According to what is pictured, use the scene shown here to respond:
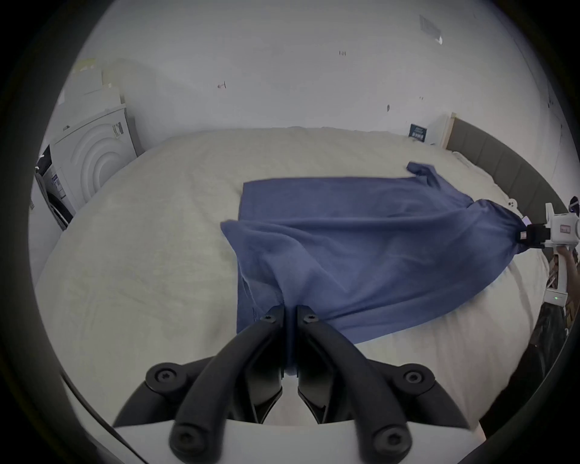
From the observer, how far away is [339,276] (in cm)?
16.9

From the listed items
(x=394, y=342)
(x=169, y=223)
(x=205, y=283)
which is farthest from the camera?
(x=169, y=223)

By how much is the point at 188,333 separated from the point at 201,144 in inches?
25.90

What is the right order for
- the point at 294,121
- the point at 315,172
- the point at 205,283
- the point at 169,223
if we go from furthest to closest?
the point at 294,121 → the point at 315,172 → the point at 169,223 → the point at 205,283

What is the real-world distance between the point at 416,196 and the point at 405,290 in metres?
0.24

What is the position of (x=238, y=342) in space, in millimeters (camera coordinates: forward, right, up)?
(65, -24, -49)

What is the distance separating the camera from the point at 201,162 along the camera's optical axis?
1.341ft

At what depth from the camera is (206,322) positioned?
0.474 feet

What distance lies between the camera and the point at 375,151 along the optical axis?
20.39 inches

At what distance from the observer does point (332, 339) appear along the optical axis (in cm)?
6.7

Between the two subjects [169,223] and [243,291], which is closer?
[243,291]

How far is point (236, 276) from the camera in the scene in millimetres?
183

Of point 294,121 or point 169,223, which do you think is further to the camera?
point 294,121

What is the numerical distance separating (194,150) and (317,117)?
69.6 cm

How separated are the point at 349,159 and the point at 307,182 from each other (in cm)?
20.1

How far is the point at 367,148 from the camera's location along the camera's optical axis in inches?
20.96

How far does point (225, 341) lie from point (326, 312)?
99 mm

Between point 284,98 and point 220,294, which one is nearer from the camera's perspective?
point 220,294

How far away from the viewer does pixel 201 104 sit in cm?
69.2

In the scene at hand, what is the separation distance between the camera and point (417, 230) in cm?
21.5

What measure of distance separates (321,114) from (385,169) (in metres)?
0.65

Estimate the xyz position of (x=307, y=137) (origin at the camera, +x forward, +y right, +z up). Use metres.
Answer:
(0.583, 0.063, 0.358)

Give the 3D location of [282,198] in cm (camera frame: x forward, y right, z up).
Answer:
(27.9, -1.3, 5.7)
